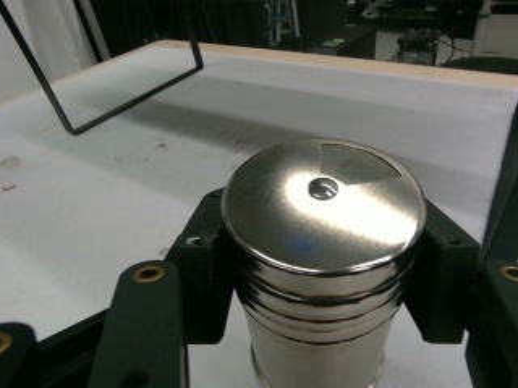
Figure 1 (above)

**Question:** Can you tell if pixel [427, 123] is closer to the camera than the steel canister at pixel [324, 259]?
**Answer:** No.

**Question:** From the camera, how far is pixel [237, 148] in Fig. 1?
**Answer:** 32.6 centimeters.

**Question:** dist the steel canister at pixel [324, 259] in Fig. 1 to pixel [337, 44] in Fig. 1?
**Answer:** 166.5 centimeters.

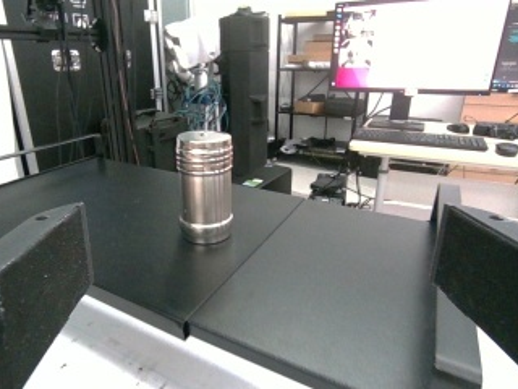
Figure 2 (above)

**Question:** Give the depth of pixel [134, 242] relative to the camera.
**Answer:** 26.4 centimeters.

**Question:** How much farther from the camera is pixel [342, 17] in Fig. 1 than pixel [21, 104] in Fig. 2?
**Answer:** 67.2 centimeters.

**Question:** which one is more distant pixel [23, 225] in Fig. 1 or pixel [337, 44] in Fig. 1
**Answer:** Pixel [337, 44] in Fig. 1.

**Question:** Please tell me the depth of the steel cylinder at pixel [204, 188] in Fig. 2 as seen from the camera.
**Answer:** 24.8 centimeters.

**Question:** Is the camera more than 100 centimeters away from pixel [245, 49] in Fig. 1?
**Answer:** No.

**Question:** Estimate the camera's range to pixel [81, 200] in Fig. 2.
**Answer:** 33.5 centimeters.

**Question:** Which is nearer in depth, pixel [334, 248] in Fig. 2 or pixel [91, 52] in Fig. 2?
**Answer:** Pixel [334, 248] in Fig. 2.

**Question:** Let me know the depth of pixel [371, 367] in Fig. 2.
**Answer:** 16.7 centimeters.

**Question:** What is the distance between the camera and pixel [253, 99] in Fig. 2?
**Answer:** 240.2 centimeters.

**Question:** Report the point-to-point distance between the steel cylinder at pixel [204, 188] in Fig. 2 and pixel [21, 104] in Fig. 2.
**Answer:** 186.7 centimeters.

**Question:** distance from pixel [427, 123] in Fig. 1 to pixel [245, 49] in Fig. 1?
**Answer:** 34.3 centimeters.

